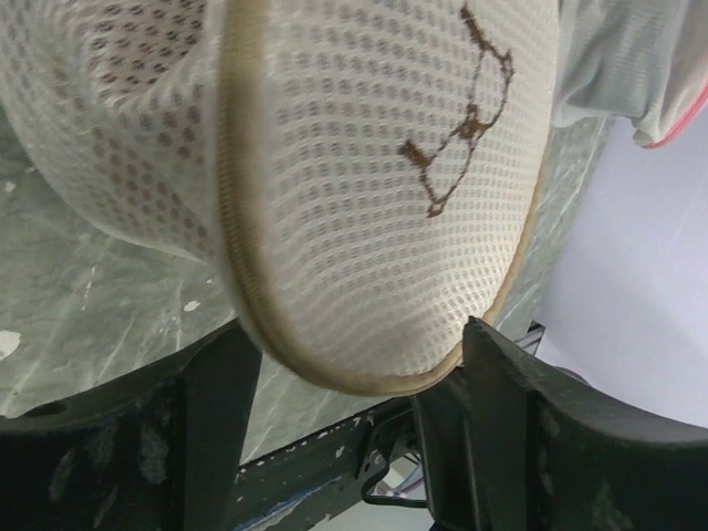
The spot at column 656, row 100 farther than the spot at column 402, row 84 by? Use millimeters. Tell me briefly.

Close to 171 mm.

Measure the straight-line distance from the spot at column 707, row 186 to the spot at column 402, row 84. Use millimeters. Tell me briefly.

They're about 598 mm apart.

Given the spot at column 707, row 186 and the spot at column 399, row 299, return the one farther from the camera. Tell me briefly.

It's the spot at column 707, row 186.

